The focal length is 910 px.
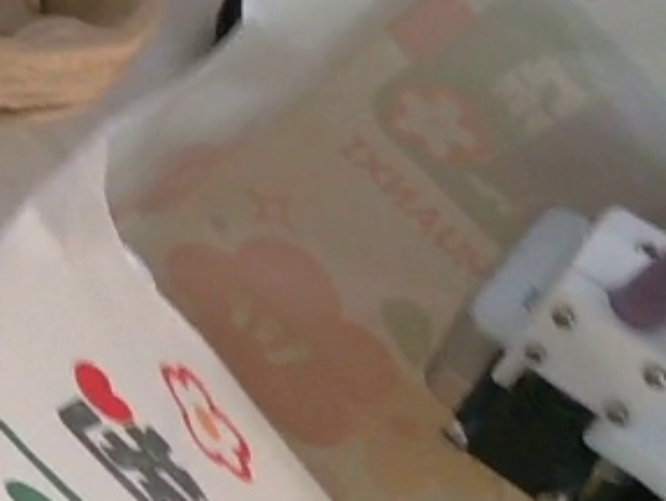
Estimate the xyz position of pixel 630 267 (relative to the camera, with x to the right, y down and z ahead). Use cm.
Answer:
(4.9, 0.3, 15.8)

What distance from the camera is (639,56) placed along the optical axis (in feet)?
0.595

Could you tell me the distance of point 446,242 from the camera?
0.223m

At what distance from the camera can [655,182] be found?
7.41 inches

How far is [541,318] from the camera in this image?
0.145 m

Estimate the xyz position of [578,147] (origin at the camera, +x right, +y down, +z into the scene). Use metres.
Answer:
(0.050, -0.021, 0.194)

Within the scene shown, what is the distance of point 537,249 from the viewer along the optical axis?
0.536 ft

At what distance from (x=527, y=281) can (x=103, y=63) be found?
0.737ft

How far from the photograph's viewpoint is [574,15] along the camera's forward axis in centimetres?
18.2

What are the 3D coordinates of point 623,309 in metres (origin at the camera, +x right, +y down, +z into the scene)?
(0.046, 0.010, 0.151)

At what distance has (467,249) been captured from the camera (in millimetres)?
221

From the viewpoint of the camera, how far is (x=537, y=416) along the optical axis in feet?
0.484

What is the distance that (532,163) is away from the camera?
20.0 cm
